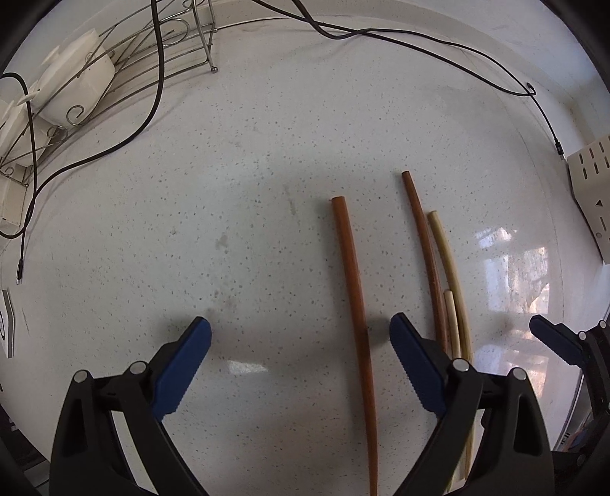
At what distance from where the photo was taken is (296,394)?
0.112 metres

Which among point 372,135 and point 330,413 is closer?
point 330,413

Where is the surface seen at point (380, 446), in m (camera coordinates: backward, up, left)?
(-0.106, -0.121, -0.050)

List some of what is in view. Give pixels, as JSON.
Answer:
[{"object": "wire dish rack", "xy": [118, 64]}]

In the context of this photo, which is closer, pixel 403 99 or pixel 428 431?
pixel 428 431

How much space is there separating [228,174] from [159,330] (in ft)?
0.331

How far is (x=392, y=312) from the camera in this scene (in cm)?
11.8

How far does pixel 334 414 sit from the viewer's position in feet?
0.361

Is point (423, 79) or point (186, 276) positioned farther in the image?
point (423, 79)

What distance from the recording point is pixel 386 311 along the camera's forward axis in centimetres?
11.8

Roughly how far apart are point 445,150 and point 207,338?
19.0cm

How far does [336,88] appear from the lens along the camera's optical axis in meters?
0.137

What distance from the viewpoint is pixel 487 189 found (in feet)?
0.420

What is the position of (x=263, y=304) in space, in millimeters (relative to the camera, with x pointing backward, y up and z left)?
(-118, -25, 19)

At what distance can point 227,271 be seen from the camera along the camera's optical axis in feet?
0.393

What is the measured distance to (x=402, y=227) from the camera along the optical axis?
0.124 m

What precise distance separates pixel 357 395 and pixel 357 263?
0.074m

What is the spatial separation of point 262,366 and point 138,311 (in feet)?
0.274
